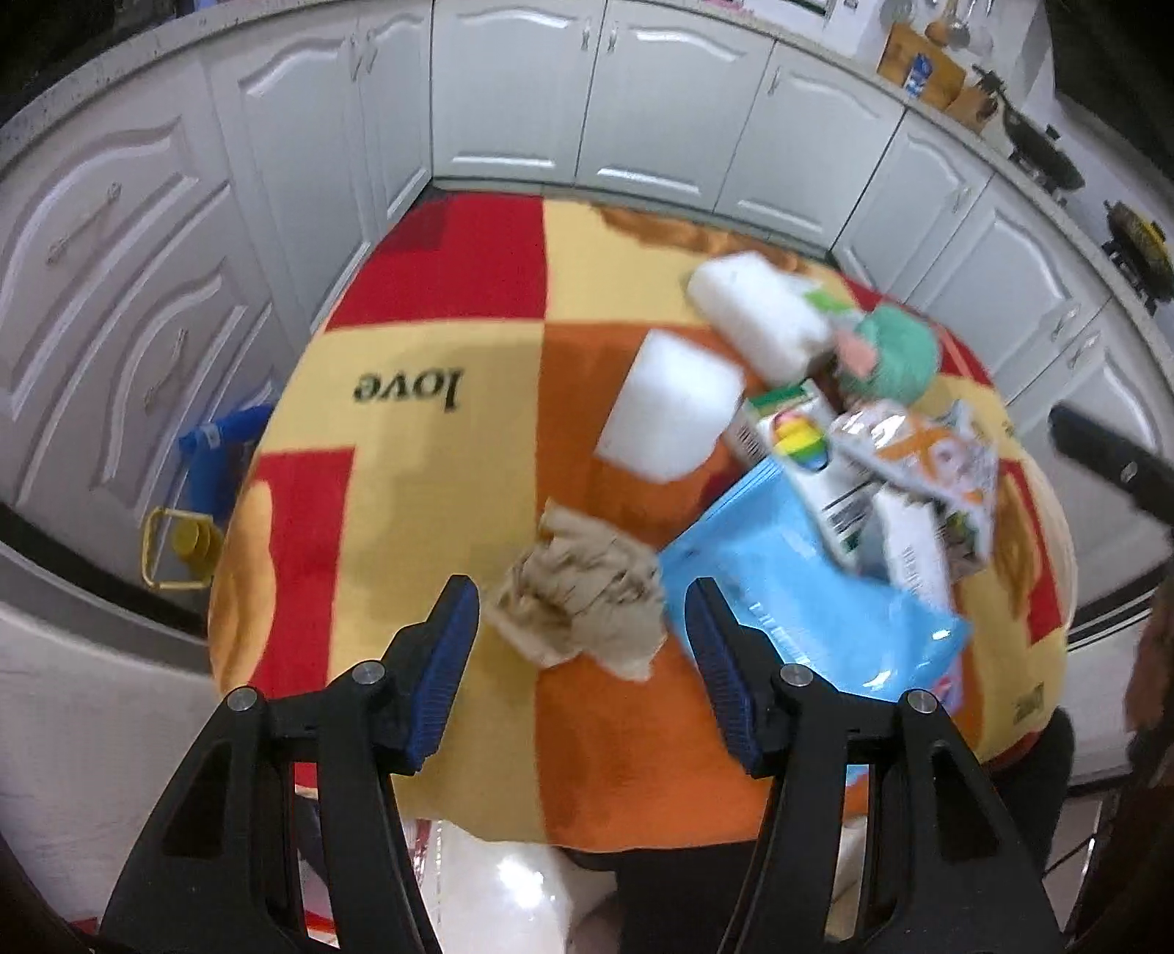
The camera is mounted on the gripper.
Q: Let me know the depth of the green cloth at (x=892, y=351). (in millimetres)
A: 176 millimetres
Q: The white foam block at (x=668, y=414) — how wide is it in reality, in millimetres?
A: 40 millimetres
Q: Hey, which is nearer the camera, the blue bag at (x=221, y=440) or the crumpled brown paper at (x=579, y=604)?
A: the crumpled brown paper
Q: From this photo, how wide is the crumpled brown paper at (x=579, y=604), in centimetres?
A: 6 centimetres
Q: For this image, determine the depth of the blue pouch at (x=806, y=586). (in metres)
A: 0.14 metres
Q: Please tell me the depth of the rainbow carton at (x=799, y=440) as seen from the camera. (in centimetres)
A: 18 centimetres
